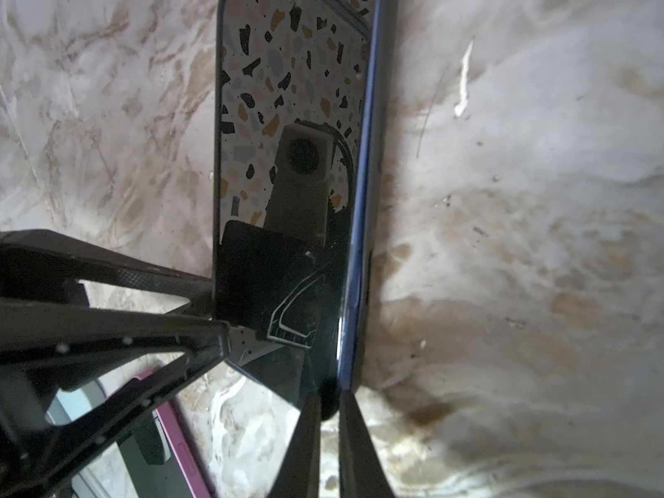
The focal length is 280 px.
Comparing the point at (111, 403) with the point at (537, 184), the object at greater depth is the point at (111, 403).
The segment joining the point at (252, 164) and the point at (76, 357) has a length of three inches.
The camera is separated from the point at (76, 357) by three inches.
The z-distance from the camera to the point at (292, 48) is four inches.
